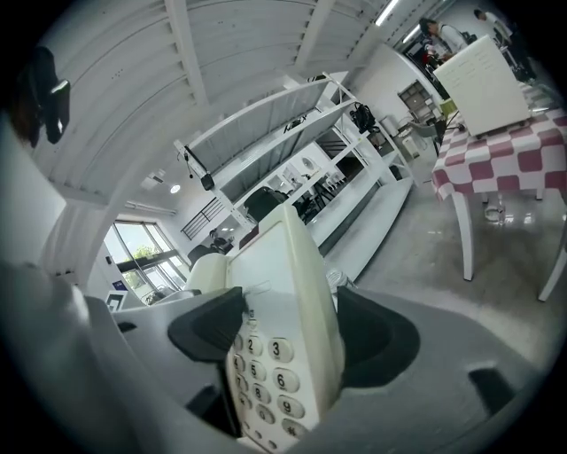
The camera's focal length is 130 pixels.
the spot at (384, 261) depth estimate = 108.2 cm
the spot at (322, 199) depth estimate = 256.8 cm
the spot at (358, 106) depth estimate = 124.4 cm
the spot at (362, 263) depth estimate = 106.3 cm
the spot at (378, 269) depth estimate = 106.3 cm
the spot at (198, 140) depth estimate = 83.5 cm
